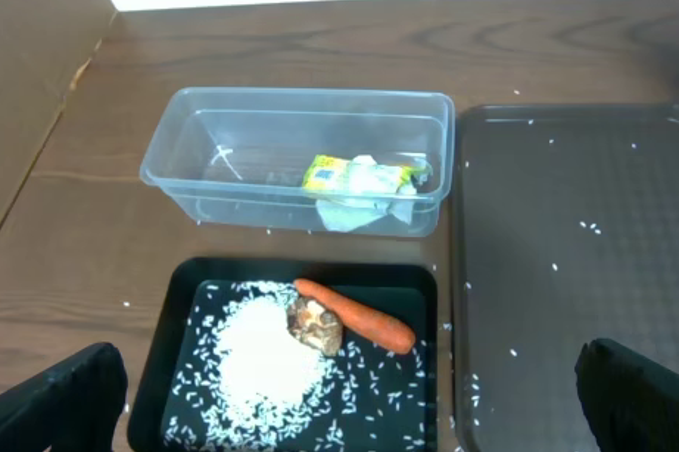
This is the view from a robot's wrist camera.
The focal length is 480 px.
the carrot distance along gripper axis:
11.3 in
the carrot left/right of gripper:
right
